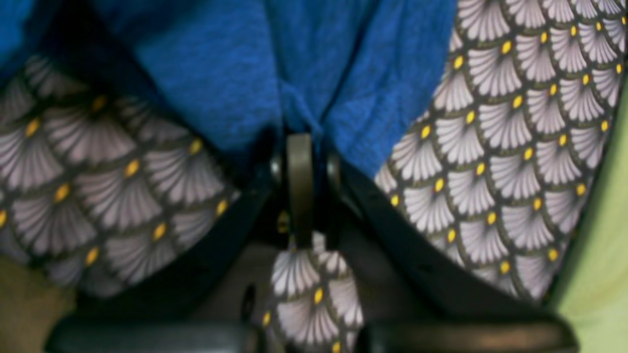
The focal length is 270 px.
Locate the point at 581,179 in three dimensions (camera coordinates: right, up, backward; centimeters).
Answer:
(15.6, -0.1, -15.5)

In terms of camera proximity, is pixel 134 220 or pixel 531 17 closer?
pixel 134 220

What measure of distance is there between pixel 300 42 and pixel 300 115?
0.103ft

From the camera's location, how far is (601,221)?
155mm

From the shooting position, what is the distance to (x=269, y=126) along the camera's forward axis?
0.111 metres

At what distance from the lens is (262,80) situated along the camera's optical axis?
10.8 centimetres

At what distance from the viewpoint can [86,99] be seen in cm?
10.8

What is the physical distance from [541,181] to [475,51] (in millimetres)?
82

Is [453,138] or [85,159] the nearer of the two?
[85,159]

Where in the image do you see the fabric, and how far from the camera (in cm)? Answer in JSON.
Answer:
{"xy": [221, 73], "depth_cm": 10.6}

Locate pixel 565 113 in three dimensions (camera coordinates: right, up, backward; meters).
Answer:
(0.143, 0.036, -0.151)

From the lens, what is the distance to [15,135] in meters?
0.104

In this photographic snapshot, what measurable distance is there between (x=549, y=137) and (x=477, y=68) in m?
0.059

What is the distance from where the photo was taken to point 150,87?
0.110m

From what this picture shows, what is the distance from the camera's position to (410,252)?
0.201ft

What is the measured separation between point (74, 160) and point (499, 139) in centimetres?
20.2

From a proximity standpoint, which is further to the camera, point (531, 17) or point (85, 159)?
point (531, 17)

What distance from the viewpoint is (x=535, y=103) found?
14.7cm
